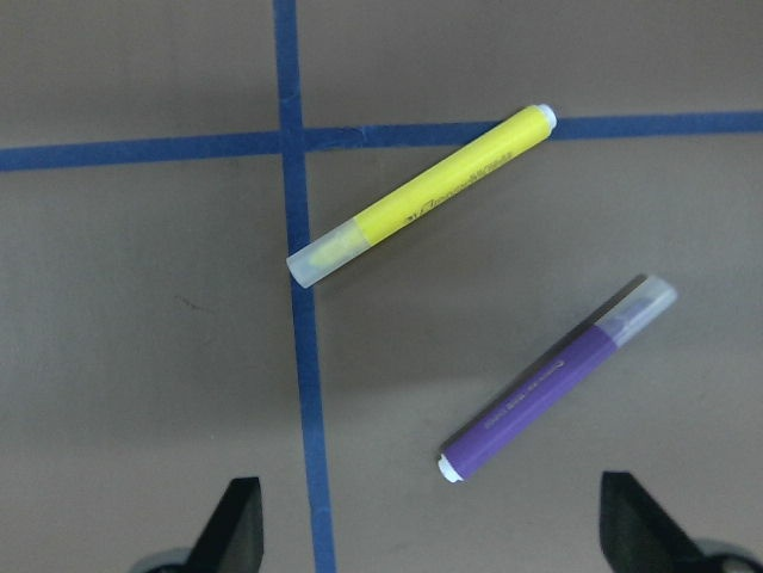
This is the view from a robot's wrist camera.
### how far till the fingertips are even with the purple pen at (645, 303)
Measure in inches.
3.8 in

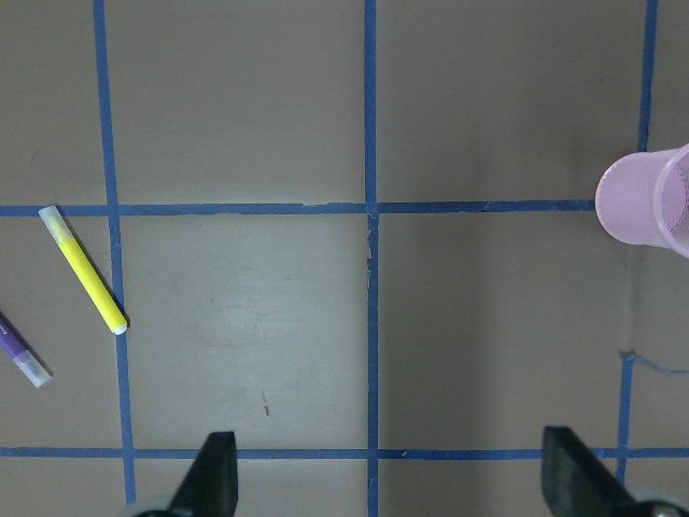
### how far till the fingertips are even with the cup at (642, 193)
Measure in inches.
9.0 in

